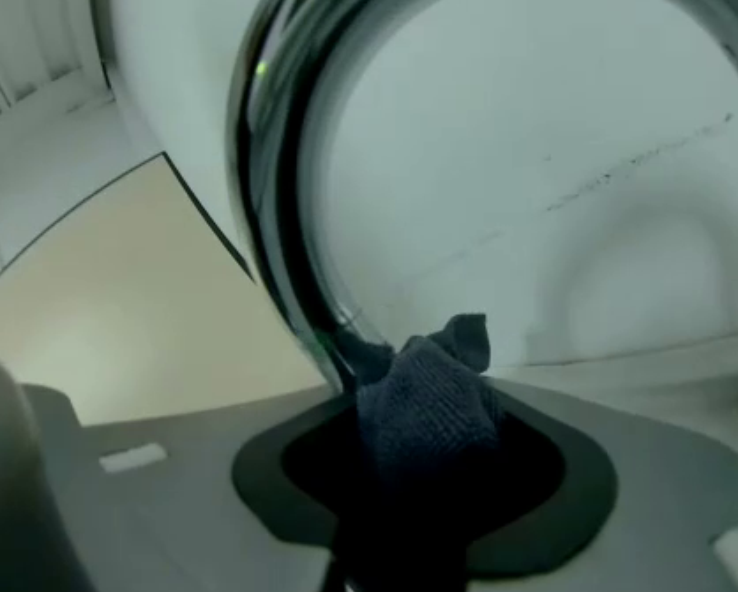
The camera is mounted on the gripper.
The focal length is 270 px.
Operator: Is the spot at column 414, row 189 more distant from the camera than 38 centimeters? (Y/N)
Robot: N.
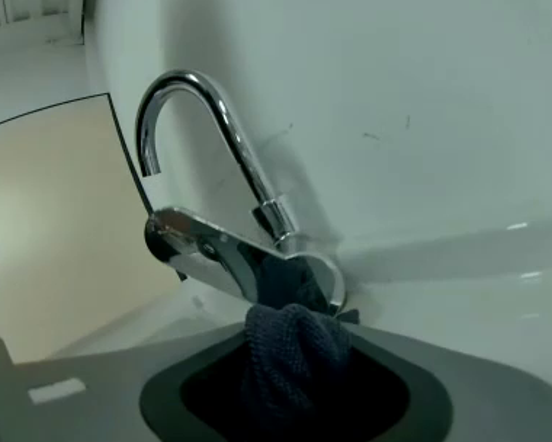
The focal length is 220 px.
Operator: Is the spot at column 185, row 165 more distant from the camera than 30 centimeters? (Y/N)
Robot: Y.
